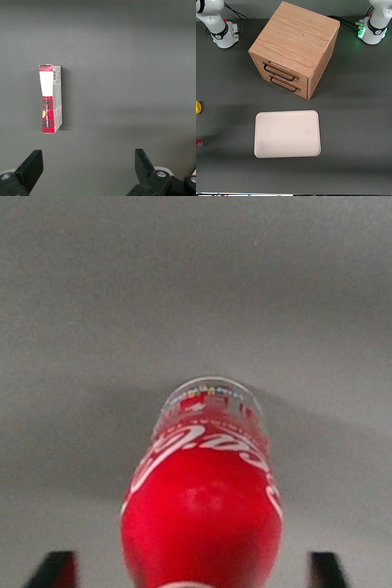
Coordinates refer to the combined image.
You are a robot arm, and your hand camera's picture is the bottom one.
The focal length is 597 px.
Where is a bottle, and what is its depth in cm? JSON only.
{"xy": [201, 536], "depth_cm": 15.8}
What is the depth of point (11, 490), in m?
0.299
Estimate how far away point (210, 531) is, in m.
0.160
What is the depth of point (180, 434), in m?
0.201
